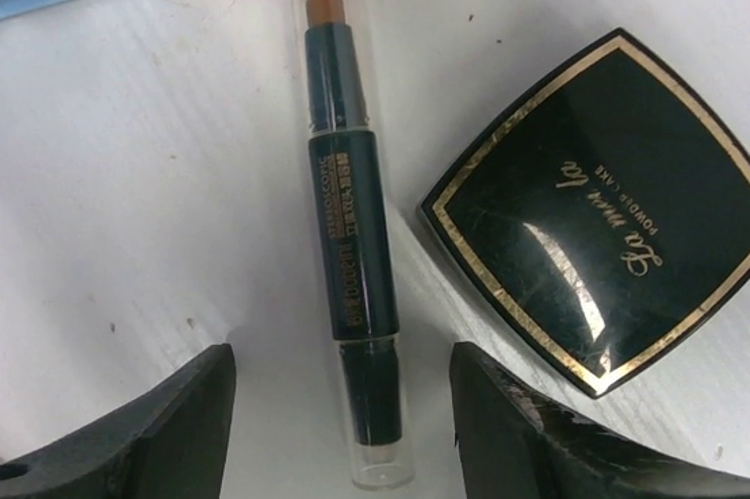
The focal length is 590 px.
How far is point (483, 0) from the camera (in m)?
0.148
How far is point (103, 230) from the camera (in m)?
0.151
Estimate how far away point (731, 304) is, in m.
0.150
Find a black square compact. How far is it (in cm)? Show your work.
Position in the image: (605, 217)
Edges: (498, 311), (715, 117)
Size in the image = sqrt((715 - 498)^2 + (311 - 117)^2) = 291 px
Actual size ≈ 6.5 cm
Depth = focal length * actual size / size in the image = 590 * 6.5 / 291 = 13.2 cm
